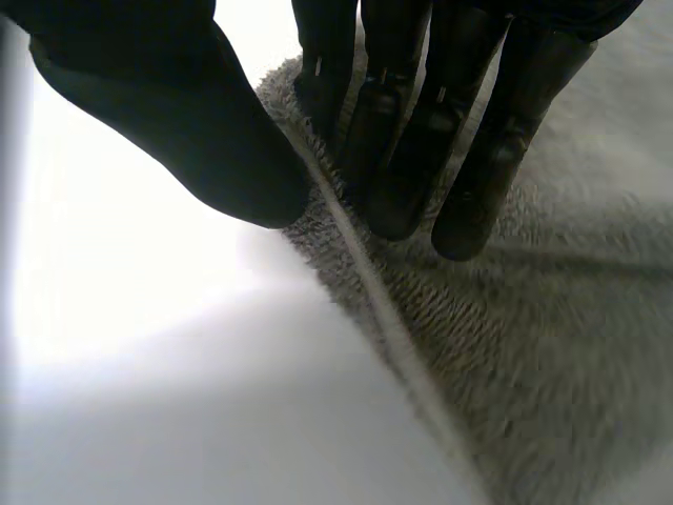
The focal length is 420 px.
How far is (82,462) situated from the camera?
0.16 meters
